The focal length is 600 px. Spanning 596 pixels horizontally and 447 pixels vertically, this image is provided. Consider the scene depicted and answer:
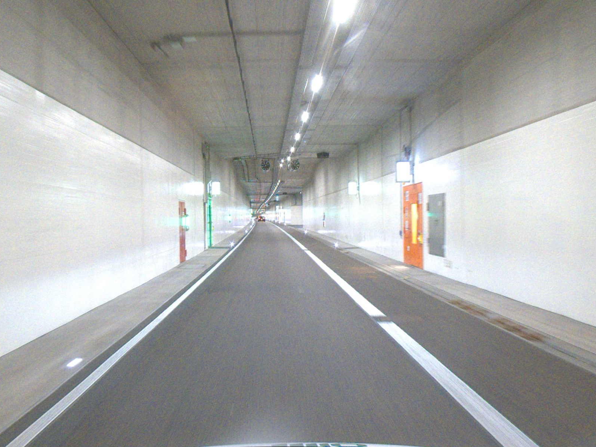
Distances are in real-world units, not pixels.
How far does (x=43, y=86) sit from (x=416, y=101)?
13.0m

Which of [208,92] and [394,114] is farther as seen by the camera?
[394,114]

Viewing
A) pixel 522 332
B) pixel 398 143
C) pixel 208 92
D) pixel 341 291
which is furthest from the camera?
pixel 398 143

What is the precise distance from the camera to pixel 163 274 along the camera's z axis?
15.9 meters

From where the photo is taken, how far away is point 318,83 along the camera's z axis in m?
16.1

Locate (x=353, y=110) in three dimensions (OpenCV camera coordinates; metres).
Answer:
(1.93, -3.73, 20.89)

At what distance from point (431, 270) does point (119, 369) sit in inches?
484

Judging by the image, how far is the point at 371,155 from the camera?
26.8 metres

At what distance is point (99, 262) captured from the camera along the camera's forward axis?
10184 mm

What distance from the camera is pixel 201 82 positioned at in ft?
52.5

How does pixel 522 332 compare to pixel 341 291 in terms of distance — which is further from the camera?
pixel 341 291

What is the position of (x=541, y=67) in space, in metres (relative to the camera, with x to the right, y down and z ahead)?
(4.06, -2.47, 10.09)

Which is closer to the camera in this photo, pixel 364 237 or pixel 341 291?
pixel 341 291

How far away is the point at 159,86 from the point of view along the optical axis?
16.1 meters

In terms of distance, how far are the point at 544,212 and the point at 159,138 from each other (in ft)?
32.8

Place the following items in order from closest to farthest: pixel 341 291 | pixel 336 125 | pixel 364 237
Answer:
pixel 341 291 < pixel 336 125 < pixel 364 237

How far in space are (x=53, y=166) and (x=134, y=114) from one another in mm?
5258

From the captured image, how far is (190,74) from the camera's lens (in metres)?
15.0

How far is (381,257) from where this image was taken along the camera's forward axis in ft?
73.4

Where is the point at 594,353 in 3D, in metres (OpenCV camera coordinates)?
(3.34, 1.40, 6.84)

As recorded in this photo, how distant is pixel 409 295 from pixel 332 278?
11.3 ft

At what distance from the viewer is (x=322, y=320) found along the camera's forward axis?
30.6ft

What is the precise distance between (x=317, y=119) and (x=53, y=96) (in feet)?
46.8
